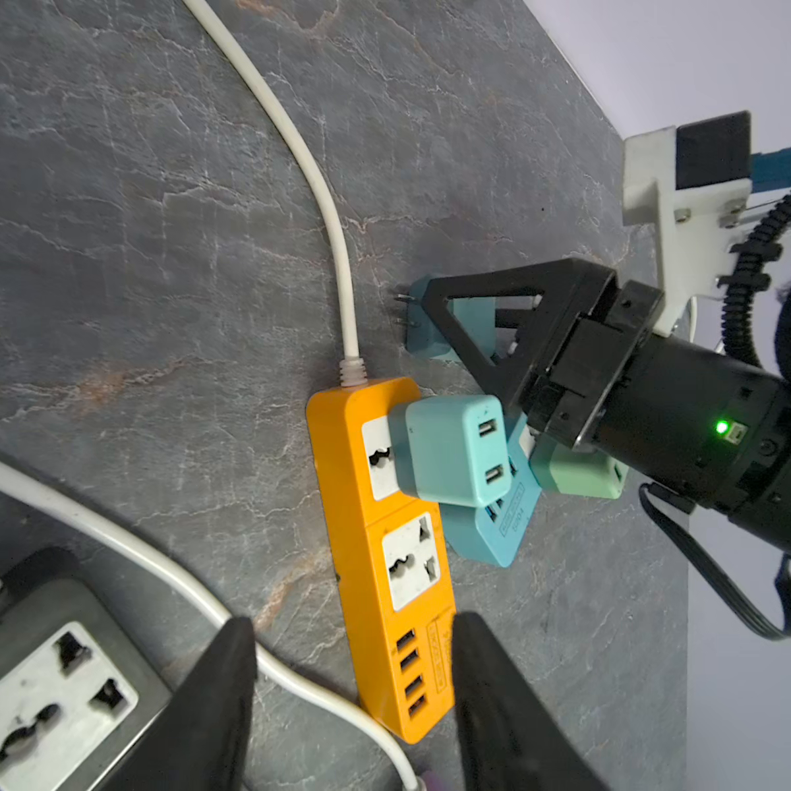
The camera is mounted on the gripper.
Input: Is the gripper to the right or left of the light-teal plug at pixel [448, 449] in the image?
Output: left
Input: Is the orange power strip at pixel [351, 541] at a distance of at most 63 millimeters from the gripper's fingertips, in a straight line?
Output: No.
